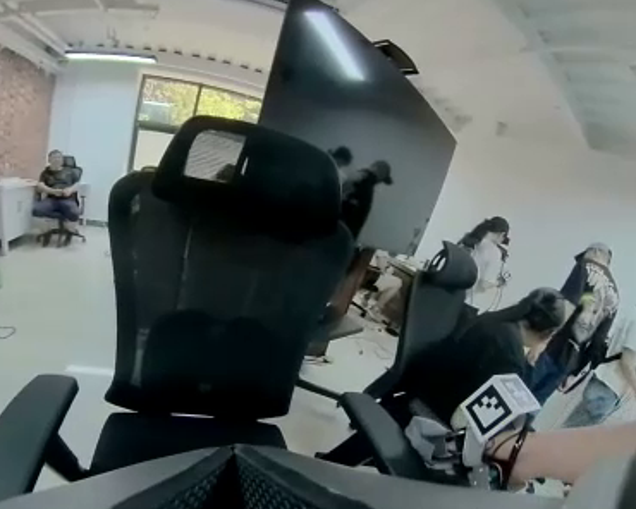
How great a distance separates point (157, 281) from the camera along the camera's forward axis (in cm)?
42.8

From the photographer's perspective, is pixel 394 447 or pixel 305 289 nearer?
pixel 394 447

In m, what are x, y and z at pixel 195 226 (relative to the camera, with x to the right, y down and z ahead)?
(-0.217, -0.058, 0.437)

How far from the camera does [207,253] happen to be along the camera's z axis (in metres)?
0.460

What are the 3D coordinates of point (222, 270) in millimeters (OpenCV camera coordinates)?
(-182, 28, 479)

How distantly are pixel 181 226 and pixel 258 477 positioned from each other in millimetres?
444

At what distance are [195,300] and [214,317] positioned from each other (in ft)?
0.176

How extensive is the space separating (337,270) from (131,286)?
0.427 metres

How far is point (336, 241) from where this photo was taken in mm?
551

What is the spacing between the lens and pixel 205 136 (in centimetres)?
40.6

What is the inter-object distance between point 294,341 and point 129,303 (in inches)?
14.51

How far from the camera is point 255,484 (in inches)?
2.67

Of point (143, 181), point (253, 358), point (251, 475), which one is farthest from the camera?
point (253, 358)

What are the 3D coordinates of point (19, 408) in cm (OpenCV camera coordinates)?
(-41.4, 20.6, 16.5)

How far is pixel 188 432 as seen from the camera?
46.4cm

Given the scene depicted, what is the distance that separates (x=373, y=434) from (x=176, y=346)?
42.1cm

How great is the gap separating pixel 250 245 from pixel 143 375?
1.182ft

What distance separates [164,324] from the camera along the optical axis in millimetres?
435

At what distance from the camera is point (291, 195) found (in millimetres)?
487

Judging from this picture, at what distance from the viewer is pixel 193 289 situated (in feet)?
1.514

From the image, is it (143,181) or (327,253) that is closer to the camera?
(143,181)

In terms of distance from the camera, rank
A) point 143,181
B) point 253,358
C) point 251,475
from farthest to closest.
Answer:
point 253,358 → point 143,181 → point 251,475
